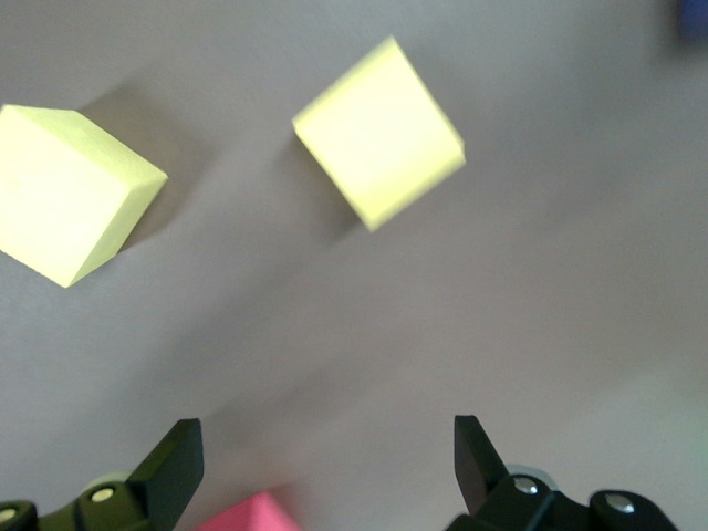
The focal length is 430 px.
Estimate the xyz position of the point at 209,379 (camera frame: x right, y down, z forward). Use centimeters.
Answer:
(-10.3, 7.9, 29.8)

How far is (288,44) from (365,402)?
0.794ft

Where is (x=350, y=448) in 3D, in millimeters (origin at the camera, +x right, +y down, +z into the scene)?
(-5, 140, 328)

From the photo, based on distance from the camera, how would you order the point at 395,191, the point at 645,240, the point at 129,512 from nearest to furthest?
the point at 129,512 → the point at 395,191 → the point at 645,240

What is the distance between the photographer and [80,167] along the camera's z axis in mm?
194

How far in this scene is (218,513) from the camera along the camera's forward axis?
334 mm

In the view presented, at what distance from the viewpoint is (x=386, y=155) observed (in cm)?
20.4

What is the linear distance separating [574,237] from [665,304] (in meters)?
0.097

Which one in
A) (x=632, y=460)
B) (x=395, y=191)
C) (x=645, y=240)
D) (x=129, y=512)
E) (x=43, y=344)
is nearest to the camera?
(x=129, y=512)

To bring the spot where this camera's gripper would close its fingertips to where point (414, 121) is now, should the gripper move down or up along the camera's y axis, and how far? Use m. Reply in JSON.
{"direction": "up", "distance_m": 0.128}

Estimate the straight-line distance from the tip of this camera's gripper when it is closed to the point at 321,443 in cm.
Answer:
17.7

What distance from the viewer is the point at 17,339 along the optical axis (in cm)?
27.3

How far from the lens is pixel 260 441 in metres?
0.318

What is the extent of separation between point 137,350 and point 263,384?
87 mm

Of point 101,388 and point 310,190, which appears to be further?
point 101,388

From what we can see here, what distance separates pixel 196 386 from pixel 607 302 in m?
0.301

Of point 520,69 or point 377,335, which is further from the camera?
point 377,335

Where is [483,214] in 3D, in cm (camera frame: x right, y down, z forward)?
(8.3, -3.5, 28.0)

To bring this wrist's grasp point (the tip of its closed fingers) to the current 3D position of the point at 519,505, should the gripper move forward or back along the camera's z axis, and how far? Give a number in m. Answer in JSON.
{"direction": "back", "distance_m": 0.067}

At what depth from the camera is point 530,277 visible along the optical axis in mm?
298

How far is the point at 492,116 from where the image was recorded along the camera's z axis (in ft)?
0.859

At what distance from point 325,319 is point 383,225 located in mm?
75

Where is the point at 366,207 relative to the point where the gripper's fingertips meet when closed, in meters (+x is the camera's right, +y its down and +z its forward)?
(0.016, -0.089, 0.046)

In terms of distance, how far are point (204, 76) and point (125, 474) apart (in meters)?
0.282

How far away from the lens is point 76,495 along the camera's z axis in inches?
12.36

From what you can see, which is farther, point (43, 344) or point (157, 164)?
point (43, 344)

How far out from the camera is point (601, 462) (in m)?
0.360
